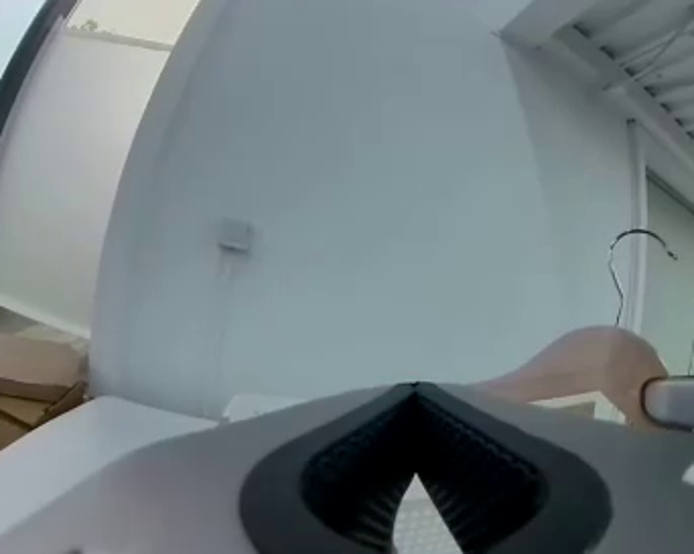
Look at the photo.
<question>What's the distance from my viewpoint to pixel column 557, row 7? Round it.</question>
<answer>Approximately 0.82 meters</answer>
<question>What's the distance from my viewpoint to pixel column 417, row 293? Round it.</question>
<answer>Approximately 1.01 meters</answer>
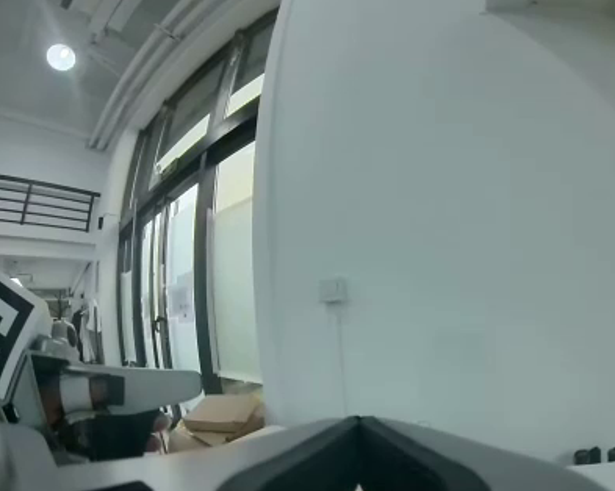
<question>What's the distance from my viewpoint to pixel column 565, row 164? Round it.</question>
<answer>Approximately 0.44 meters</answer>
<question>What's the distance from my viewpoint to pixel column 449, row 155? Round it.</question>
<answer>Approximately 0.67 meters</answer>
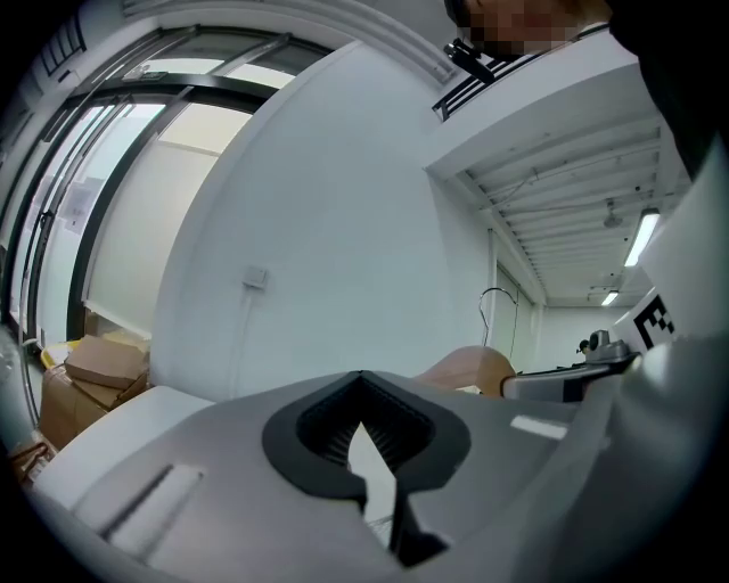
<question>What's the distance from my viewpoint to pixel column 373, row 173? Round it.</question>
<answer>Approximately 0.94 meters</answer>
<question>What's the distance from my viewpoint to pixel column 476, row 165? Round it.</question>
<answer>Approximately 1.29 meters</answer>
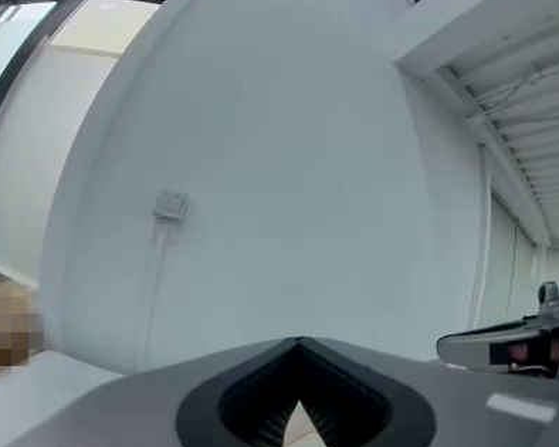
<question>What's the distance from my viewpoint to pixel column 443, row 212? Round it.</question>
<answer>Approximately 1.07 meters</answer>
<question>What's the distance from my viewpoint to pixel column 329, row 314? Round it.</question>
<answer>Approximately 0.76 meters</answer>
